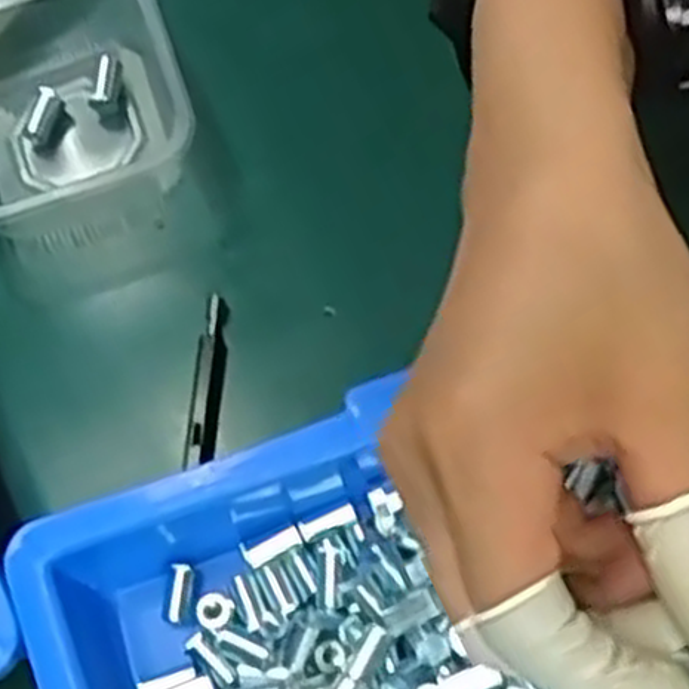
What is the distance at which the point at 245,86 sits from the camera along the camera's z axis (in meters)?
0.401

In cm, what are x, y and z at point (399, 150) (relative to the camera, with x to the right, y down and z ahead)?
(2.0, -6.8, 41.3)

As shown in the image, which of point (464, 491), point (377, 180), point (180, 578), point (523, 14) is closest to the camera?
point (464, 491)

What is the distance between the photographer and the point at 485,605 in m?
0.214

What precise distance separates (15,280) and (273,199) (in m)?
0.094

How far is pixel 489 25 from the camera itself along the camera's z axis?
11.33 inches

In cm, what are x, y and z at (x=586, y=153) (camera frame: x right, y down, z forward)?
(5.4, -4.2, 25.7)

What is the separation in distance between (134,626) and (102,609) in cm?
1.2

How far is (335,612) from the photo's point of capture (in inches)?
12.26

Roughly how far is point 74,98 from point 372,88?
0.105m

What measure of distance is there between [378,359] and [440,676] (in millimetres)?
111

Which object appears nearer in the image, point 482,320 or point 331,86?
point 482,320

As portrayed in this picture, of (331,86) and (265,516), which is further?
(331,86)

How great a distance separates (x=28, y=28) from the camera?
40.7cm

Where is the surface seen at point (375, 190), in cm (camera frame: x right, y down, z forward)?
(1.1, -5.3, 40.0)

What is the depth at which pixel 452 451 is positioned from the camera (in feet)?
0.703

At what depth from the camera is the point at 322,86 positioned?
41.2 cm

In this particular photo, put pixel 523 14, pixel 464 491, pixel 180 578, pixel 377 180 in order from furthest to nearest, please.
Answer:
pixel 377 180
pixel 180 578
pixel 523 14
pixel 464 491

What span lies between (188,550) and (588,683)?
0.152 meters

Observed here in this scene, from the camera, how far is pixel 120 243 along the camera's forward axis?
39.3cm

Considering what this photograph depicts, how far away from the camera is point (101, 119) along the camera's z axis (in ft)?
1.331

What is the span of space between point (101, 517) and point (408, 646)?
0.304 feet

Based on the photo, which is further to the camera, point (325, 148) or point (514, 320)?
point (325, 148)
